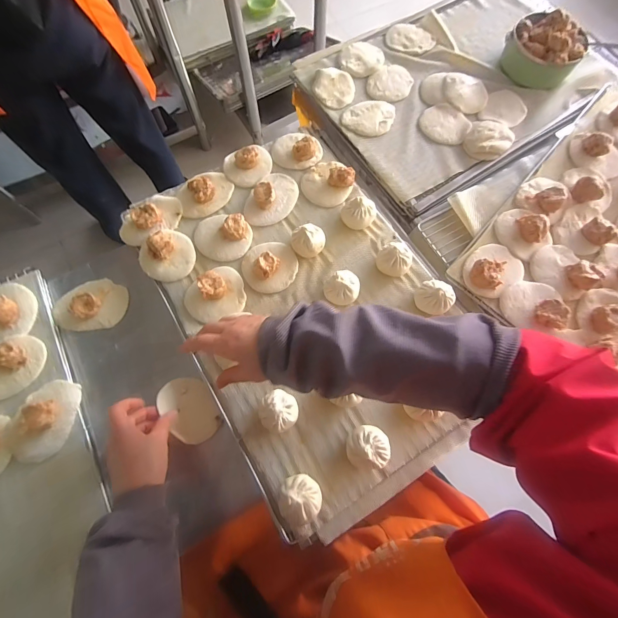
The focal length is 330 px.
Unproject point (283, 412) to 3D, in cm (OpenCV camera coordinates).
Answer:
(-3.4, 13.7, 43.8)

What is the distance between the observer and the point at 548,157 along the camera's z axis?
2.021 feet

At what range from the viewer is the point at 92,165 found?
1.032 meters

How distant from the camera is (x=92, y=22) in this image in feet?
2.463

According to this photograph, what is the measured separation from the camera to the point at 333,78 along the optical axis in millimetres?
658

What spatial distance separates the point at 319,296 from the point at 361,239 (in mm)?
126

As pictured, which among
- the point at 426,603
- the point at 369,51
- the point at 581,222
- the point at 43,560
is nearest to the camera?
the point at 426,603

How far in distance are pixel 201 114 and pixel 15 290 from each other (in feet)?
4.092

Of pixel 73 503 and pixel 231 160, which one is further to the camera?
pixel 231 160

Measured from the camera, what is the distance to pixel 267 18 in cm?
150.4

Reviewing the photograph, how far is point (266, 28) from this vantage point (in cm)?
149.4

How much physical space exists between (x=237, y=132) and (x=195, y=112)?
25.2 cm

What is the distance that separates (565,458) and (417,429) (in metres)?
0.254

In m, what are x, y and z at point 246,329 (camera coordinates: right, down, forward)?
(-0.071, 0.023, 0.373)

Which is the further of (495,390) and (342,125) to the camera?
(342,125)

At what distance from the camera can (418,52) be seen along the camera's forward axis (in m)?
0.698

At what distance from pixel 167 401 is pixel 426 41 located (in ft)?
2.897

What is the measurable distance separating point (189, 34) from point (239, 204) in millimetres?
1466

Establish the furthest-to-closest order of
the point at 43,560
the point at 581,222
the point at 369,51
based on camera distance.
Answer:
the point at 369,51 → the point at 581,222 → the point at 43,560

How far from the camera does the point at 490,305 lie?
523 millimetres

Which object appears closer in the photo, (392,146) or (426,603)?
(426,603)

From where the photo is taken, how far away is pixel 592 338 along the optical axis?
498mm

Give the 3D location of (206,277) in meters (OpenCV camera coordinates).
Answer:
(-0.161, -0.049, 0.515)
